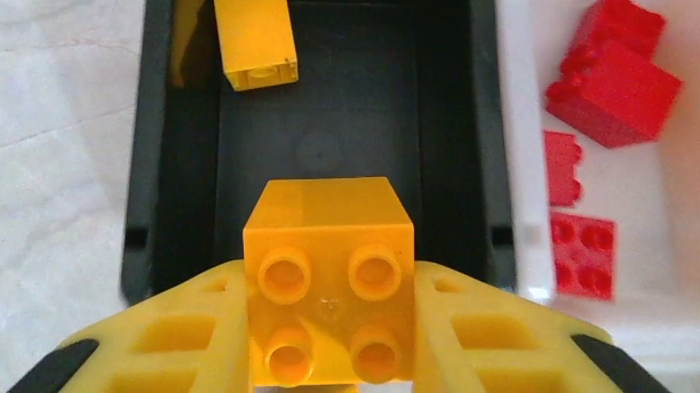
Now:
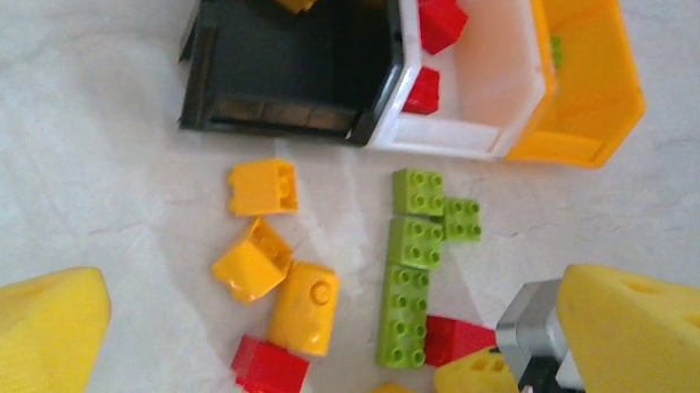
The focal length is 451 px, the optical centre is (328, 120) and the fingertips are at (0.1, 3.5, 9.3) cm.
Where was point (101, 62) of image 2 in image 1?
[96, 253]
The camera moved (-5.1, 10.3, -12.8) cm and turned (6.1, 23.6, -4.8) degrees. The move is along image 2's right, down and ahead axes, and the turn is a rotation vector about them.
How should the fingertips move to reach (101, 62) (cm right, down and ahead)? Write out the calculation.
Match in image 1: (96, 253)
Lens distortion: small
Corrected for the turn = (96, 253) rotated by (-6.1, -23.6, 4.8) degrees = (-269, 338)
Parallax in x = -269 - 101 = -370 px
Pixels from centre = -269 - 328 = -597 px
Depth = (focal length * move right - pixels from centre * move ahead) / parallax = (451 * (-5.1) - (-597) * (-12.8)) / (-370) = (-2300.1 - 7641.6) / (-370) = -9941.7 / (-370) = 26.9 cm
Right of the camera ~ -13.7 cm
Down from the camera ~ -3.5 cm
Offset = (right, down, depth) - fingertips = (-13.7, -3.5, 26.9) - (0.1, 3.5, 9.3) = (-13.8, -7.0, 17.6) cm
Between the fingers? no
